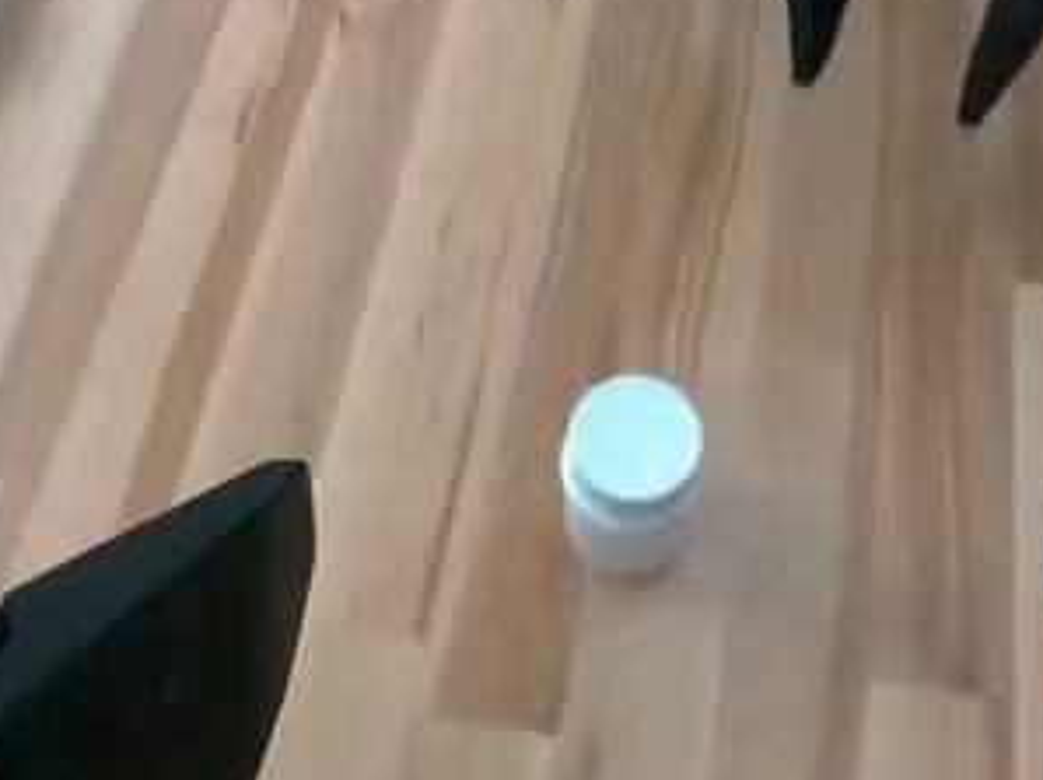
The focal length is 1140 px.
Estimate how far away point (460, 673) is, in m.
0.34
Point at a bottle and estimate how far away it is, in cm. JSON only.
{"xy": [635, 466], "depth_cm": 29.5}
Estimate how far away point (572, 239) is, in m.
0.41
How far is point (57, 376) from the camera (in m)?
0.38
